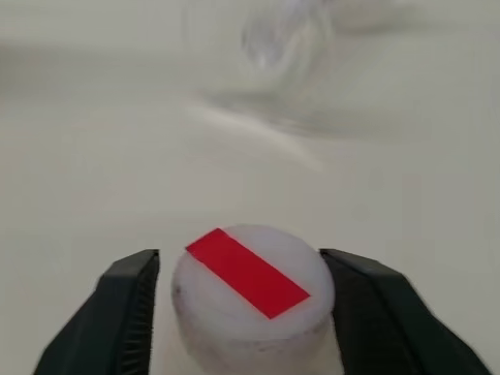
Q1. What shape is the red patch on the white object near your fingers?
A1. It is a rectangular strip.

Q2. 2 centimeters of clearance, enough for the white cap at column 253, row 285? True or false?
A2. False

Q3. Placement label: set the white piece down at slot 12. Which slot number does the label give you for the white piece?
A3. Slot 12

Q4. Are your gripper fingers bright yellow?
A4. No, they're black.

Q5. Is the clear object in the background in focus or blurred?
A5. It is blurred.

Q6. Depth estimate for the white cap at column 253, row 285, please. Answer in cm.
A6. Roughly 8.6 centimeters

